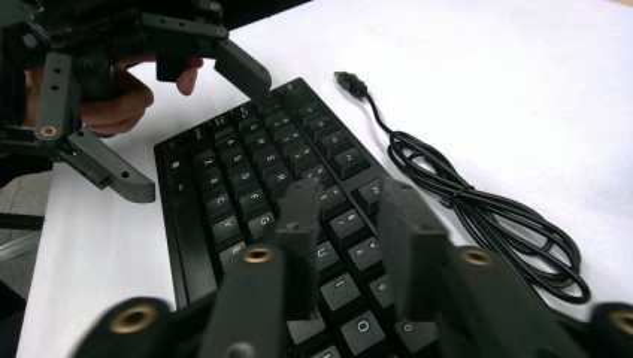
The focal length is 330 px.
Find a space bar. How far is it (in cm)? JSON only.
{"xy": [200, 285], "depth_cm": 15.9}
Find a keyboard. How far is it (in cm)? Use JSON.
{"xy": [273, 143], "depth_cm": 21.6}
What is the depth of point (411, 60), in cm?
27.6
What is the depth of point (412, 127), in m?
0.225
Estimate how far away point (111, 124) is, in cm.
21.1
